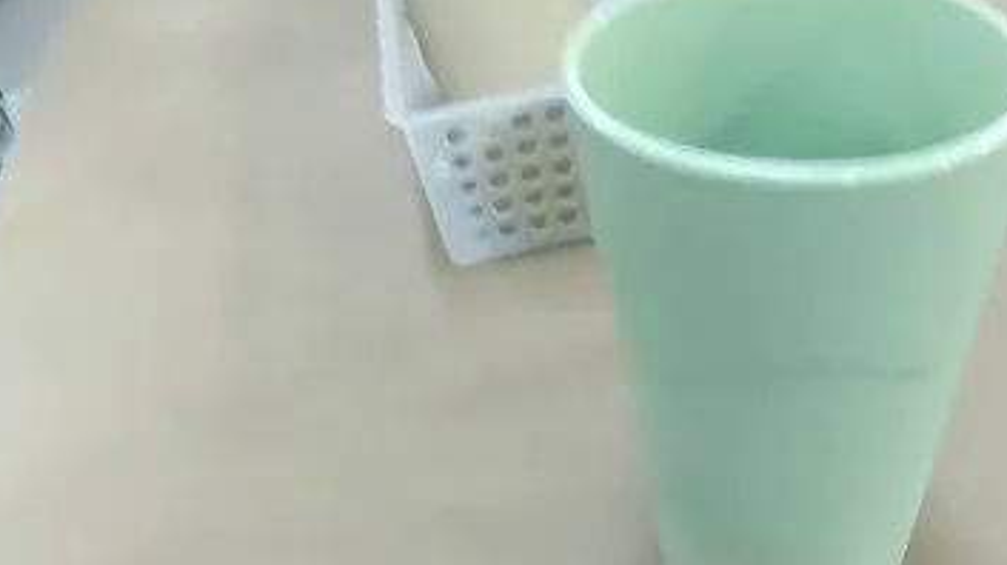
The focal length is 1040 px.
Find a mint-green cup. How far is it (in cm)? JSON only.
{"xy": [805, 129], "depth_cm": 22.7}
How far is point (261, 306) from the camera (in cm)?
39.5
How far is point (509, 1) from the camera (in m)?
0.395
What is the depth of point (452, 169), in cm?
36.1
